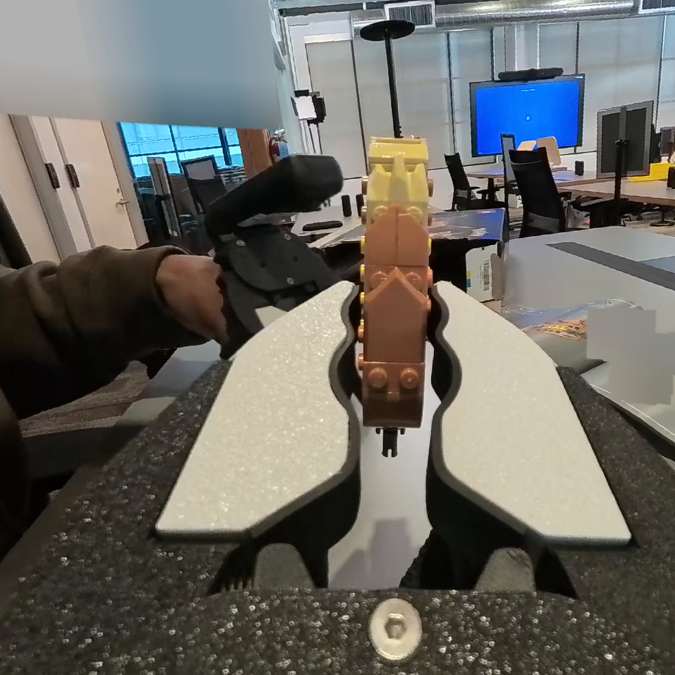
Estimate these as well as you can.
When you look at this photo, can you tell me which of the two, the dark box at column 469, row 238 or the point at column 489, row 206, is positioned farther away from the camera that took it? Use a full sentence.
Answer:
In this photo, of the dark box at column 469, row 238 and the point at column 489, row 206, the more distant one is the point at column 489, row 206.
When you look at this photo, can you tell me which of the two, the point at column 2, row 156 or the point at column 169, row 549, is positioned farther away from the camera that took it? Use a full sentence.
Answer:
In this photo, of the point at column 2, row 156 and the point at column 169, row 549, the more distant one is the point at column 2, row 156.
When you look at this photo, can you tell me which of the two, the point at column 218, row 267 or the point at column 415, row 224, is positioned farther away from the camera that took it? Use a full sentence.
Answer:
In this photo, of the point at column 218, row 267 and the point at column 415, row 224, the more distant one is the point at column 218, row 267.
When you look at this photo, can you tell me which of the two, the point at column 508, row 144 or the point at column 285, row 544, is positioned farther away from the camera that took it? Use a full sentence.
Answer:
In this photo, of the point at column 508, row 144 and the point at column 285, row 544, the more distant one is the point at column 508, row 144.
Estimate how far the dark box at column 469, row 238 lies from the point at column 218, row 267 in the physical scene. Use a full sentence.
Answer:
The distance of the point at column 218, row 267 from the dark box at column 469, row 238 is about 29.9 centimetres.
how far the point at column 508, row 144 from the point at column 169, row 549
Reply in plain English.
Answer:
Straight-line distance, the point at column 508, row 144 to the point at column 169, row 549: 307.3 centimetres.
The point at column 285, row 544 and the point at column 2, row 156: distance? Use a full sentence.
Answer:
The 3D distance between the point at column 285, row 544 and the point at column 2, row 156 comes to 343.4 centimetres.
